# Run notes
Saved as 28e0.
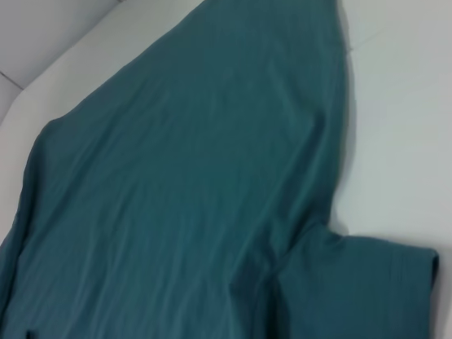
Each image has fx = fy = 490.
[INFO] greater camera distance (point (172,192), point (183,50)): point (183,50)
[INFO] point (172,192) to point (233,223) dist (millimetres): 106
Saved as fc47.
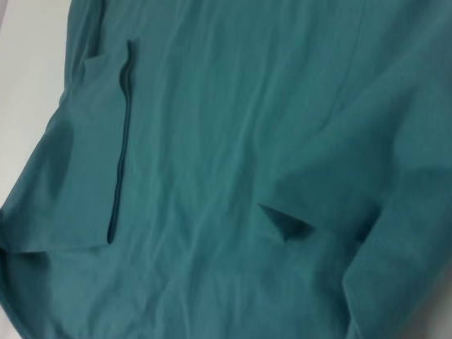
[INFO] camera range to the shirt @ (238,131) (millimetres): 312
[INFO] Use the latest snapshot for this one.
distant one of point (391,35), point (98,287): point (98,287)
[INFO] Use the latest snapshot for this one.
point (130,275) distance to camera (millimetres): 356
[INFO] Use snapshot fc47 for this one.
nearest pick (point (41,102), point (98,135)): point (98,135)
